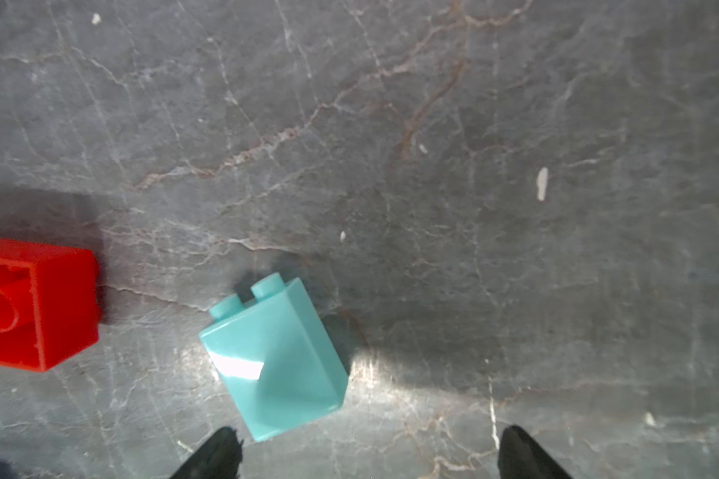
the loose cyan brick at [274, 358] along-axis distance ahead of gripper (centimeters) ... 1.4
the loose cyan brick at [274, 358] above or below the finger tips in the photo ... above
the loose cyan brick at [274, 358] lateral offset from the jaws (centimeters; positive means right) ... -3.0
